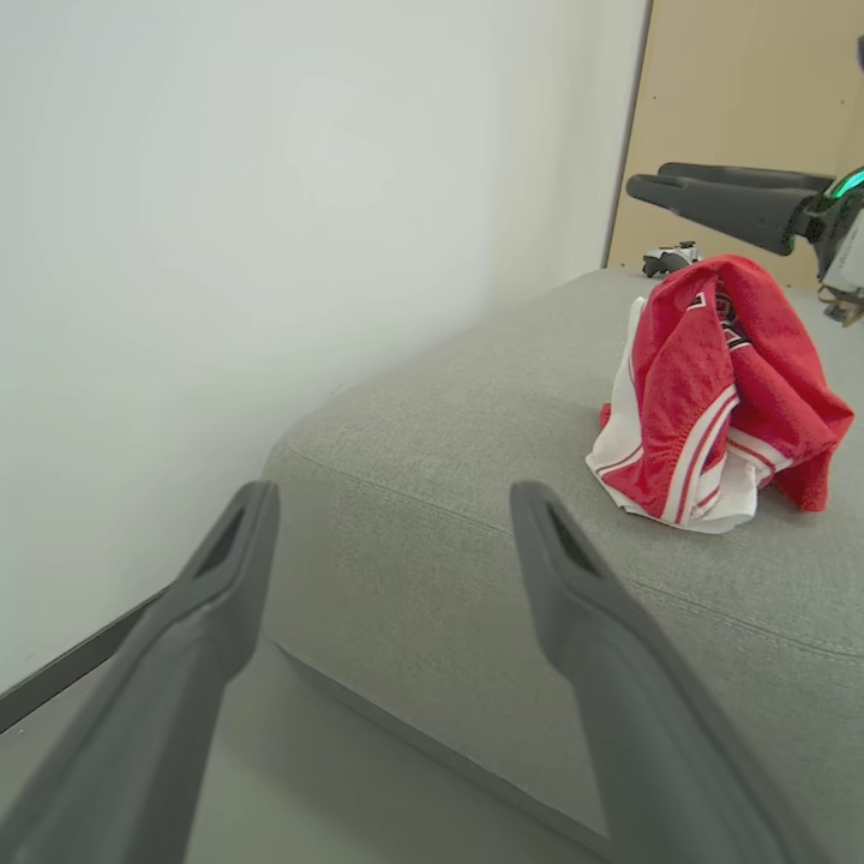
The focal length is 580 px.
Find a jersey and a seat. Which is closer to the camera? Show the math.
Jersey: pixel (719, 396), depth ≈ 40.4 cm
Seat: pixel (478, 480), depth ≈ 49.1 cm
Comparison: 40.4 < 49.1
Closer to the camera: jersey
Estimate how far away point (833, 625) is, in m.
0.370
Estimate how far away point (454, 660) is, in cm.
48.8
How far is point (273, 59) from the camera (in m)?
0.719
